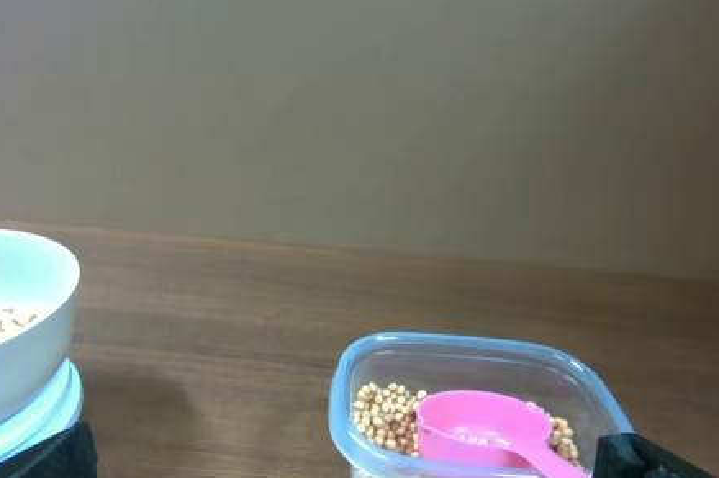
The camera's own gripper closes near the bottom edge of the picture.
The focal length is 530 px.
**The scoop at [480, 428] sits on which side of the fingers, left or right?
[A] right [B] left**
A

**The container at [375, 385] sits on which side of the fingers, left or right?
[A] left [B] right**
B

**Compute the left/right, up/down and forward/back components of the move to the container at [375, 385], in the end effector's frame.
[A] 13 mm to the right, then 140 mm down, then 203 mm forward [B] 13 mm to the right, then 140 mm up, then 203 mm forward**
A

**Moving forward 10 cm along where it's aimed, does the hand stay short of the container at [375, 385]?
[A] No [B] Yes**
B

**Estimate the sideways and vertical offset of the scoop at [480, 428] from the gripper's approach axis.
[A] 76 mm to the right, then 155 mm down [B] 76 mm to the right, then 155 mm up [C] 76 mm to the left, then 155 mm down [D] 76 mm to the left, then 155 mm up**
A

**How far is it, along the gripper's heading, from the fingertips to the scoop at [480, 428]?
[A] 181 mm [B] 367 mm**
A

